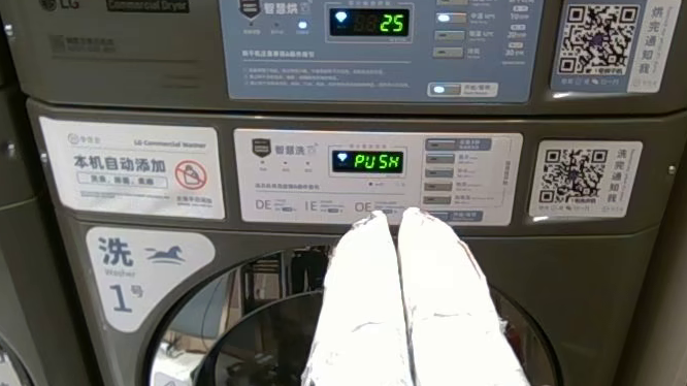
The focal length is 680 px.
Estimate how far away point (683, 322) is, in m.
0.79
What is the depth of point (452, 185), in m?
0.69
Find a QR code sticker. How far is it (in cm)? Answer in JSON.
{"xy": [600, 27], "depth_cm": 59.9}
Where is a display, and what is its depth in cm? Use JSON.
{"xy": [353, 22], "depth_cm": 59.7}
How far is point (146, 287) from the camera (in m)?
0.79
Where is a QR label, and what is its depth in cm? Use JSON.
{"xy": [582, 189], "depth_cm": 69.4}
